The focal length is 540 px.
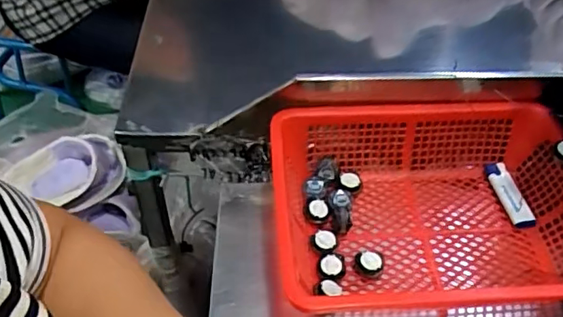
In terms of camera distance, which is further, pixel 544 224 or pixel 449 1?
pixel 449 1

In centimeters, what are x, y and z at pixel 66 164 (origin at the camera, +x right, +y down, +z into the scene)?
(-41.3, 1.2, 104.2)

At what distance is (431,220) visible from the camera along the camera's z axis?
0.571 meters

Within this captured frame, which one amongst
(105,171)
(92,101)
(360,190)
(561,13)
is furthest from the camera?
(92,101)

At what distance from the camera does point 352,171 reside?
601mm

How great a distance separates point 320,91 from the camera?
573 mm

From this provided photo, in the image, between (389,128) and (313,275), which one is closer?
(313,275)

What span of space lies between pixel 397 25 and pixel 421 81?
16.50 inches

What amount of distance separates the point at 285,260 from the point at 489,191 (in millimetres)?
245

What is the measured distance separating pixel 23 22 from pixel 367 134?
2.739ft

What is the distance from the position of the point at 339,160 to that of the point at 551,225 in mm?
224

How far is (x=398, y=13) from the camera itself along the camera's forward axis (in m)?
0.931

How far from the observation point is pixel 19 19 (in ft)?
3.581

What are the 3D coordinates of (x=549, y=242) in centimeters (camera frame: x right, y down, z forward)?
(26.9, 8.4, 54.3)

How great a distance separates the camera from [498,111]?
587 mm

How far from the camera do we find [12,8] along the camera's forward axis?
1.083m

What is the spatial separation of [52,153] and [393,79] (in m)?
0.730

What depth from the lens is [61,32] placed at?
3.514 ft

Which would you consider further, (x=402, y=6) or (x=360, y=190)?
(x=402, y=6)

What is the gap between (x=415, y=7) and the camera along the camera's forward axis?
92.4cm

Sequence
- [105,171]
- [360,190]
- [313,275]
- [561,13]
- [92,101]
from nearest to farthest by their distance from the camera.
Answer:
[313,275] → [360,190] → [561,13] → [105,171] → [92,101]

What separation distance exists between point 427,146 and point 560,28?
0.486 metres

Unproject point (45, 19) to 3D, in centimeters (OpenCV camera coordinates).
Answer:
(-46.7, -27.5, 106.9)
